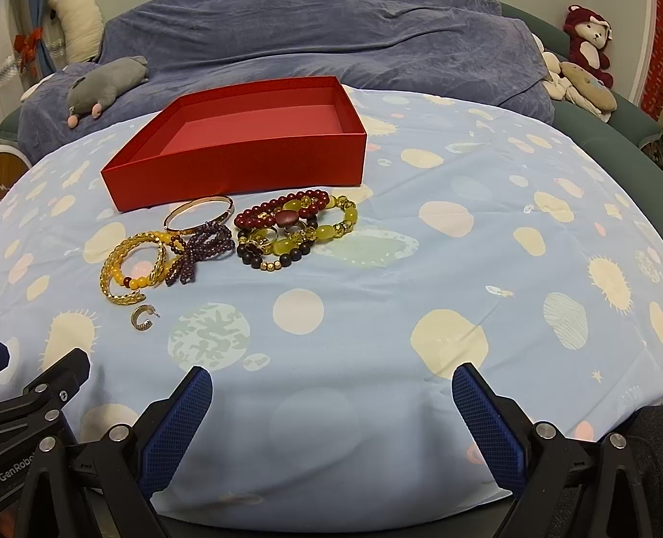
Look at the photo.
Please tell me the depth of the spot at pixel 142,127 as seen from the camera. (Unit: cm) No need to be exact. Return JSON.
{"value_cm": 42}

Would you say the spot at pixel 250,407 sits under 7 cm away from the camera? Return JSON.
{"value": false}

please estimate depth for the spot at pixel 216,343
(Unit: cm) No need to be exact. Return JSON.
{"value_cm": 16}

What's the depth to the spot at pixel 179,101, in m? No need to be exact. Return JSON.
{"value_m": 0.36}

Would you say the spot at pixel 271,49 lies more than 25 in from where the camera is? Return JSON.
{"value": true}

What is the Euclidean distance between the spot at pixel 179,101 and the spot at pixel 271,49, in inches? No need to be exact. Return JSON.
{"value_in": 38}

